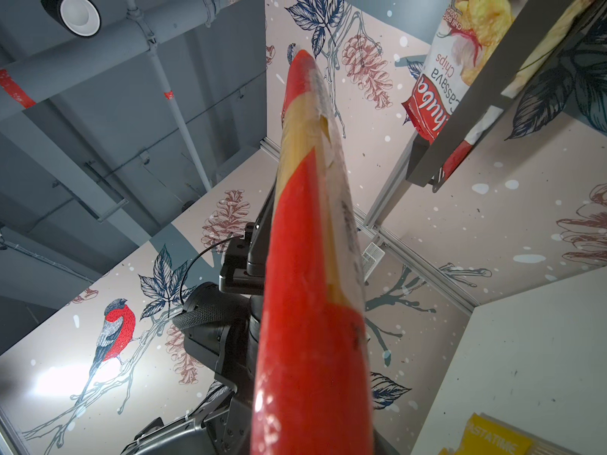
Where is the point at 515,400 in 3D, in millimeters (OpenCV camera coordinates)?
(381, 290, 451)

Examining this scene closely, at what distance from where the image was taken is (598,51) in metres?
0.344

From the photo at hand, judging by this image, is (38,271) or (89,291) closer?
(89,291)

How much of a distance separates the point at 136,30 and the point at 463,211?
6.176 feet

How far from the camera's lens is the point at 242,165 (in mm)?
1013

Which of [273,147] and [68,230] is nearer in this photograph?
[273,147]

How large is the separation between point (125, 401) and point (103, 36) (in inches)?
65.31

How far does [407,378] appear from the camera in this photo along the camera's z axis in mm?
741

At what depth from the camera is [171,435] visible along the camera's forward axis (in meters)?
0.279

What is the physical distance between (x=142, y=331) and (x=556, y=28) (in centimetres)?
99.2

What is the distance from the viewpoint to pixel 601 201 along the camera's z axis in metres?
0.442

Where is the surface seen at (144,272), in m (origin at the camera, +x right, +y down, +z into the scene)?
(-0.496, 0.130, 0.820)

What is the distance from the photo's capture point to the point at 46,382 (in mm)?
679

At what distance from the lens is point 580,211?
474 millimetres

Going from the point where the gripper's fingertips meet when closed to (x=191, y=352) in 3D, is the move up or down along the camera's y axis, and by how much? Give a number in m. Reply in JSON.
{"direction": "down", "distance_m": 0.073}

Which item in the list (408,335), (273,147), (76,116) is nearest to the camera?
(408,335)

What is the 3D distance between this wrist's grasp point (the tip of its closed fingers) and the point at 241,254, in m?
0.135

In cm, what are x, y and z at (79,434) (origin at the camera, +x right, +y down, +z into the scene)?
(-54.1, 46.8, 64.1)

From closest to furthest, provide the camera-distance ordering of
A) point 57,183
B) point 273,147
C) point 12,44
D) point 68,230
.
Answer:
point 273,147, point 12,44, point 57,183, point 68,230

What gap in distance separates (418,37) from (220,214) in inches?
29.31

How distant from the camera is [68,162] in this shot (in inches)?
73.71

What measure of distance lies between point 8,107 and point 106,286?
3.824ft

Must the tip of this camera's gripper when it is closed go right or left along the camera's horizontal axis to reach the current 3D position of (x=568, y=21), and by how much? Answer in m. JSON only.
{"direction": "right", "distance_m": 0.263}

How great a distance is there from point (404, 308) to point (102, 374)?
0.878 m

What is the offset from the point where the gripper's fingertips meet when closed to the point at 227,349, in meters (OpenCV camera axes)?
(-0.073, 0.059, 0.152)

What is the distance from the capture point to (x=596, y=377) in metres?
0.359

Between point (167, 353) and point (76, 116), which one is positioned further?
point (76, 116)
